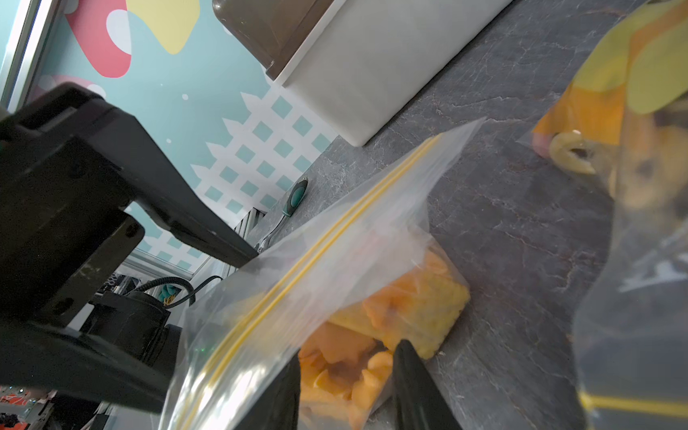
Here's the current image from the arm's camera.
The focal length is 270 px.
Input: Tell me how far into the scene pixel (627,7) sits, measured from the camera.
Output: 18 cm
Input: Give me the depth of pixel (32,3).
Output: 36 cm
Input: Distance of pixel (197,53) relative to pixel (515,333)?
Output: 54 cm
